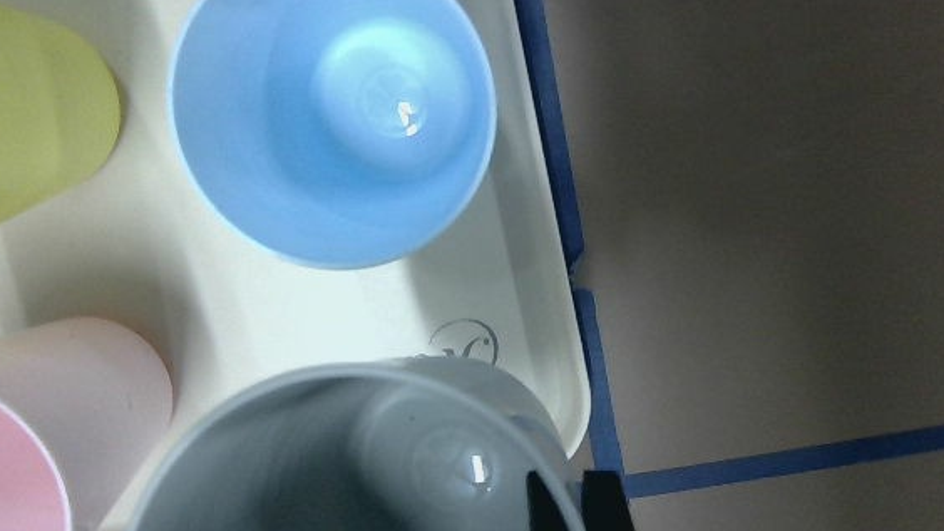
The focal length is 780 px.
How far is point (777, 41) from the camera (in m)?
0.237
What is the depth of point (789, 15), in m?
0.236
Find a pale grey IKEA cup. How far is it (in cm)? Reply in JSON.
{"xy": [338, 481], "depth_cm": 19.7}
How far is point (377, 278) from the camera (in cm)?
25.2
